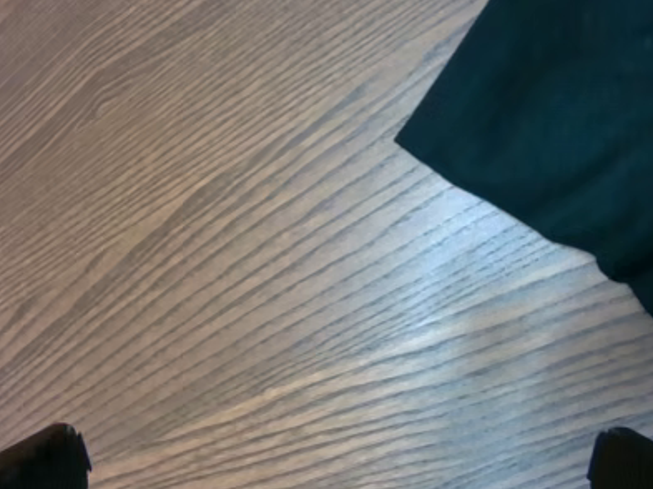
What lateral offset separates the black garment @ (647, 108) from the gripper's fingertips? In cm, please. Answer in JSON. Count right as positive. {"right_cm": 12.1}
Give the along-axis distance from the fingertip plane to the black garment @ (647, 108). In cm, please. Answer in JSON. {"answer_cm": 14.5}
wrist cam says up or down from the gripper axis for the black garment @ (647, 108)? Answer in JSON. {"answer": "up"}
